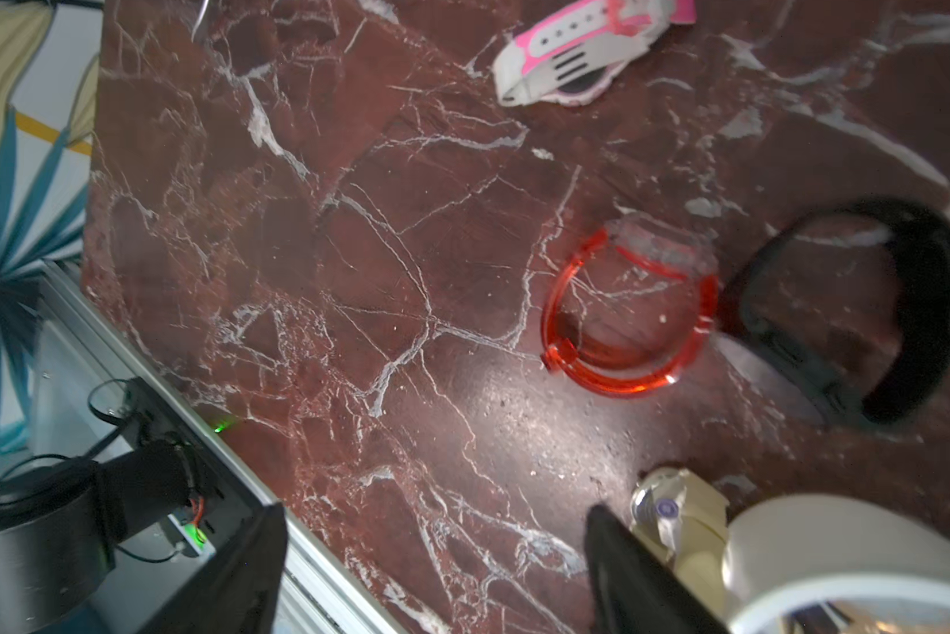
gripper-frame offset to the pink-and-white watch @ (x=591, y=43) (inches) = right 2.6 / up 4.2 / forward 4.8
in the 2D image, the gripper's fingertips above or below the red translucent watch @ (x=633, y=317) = below
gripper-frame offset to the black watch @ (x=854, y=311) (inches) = right 6.4 / up 0.7 / forward 2.8
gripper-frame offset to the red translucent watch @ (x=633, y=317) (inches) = right 3.8 / up 0.0 / forward 3.9
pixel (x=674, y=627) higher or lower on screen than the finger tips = lower
